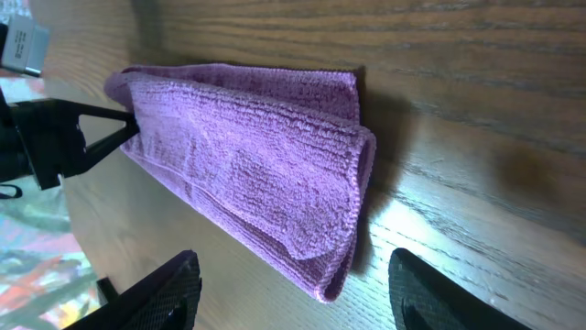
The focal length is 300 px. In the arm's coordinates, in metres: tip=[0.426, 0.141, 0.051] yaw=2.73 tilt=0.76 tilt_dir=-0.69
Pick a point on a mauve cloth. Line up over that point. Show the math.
Mauve cloth: pixel (253, 142)
Where the gripper would land: (380, 215)
Offset right in the picture: about -0.070 m
Offset up in the picture: about 0.028 m
Picture right, in the arm's axes = (cos(yaw), sin(yaw)) = (cos(2.73), sin(2.73)) = (-0.916, 0.400)
Picture up, in the arm's axes = (-sin(yaw), cos(yaw)) = (-0.400, -0.916)
Move = offset right * picture right + offset up * picture up = -0.070 * (-0.916, 0.400) + 0.028 * (-0.400, -0.916) = (0.053, -0.054) m
Goal = tip + move = (0.426, 0.141) + (0.053, -0.054) = (0.479, 0.087) m
Distance to move = sqrt(0.053^2 + (-0.054)^2) = 0.076 m
Lined up to begin with (within 0.02 m)? 0.076 >= 0.02, so no
